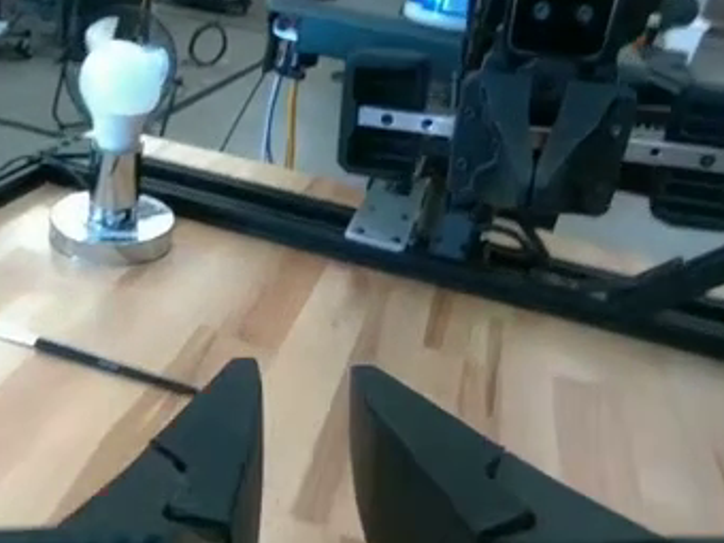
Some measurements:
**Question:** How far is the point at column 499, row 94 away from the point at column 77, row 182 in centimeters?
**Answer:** About 41.4cm

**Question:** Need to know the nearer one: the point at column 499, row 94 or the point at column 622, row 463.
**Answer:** The point at column 499, row 94

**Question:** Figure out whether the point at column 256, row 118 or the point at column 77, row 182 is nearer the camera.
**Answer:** The point at column 77, row 182

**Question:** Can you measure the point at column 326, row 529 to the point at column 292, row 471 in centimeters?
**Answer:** About 3.8cm

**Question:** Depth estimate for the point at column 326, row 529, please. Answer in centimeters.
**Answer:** About 32.4cm

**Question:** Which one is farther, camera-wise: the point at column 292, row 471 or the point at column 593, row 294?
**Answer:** The point at column 593, row 294

